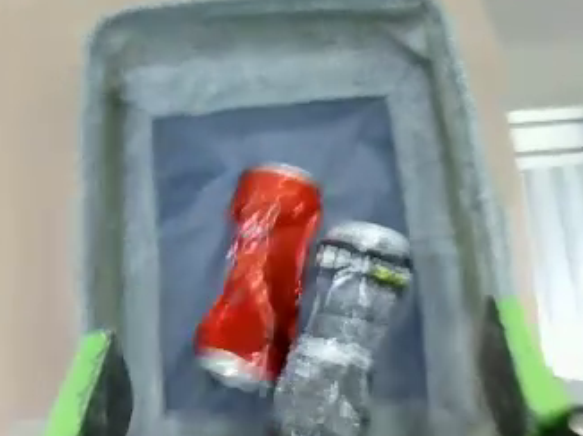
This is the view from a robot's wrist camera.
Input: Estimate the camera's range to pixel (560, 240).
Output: Roughly 56.8 centimetres.
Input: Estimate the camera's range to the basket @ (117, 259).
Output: Roughly 39.8 centimetres.
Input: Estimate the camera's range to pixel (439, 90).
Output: Roughly 38.6 centimetres.
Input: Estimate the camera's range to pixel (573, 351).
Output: Roughly 54.1 centimetres.
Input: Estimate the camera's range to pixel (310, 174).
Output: Roughly 43.0 centimetres.
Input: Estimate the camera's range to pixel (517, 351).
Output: Roughly 12.2 centimetres.
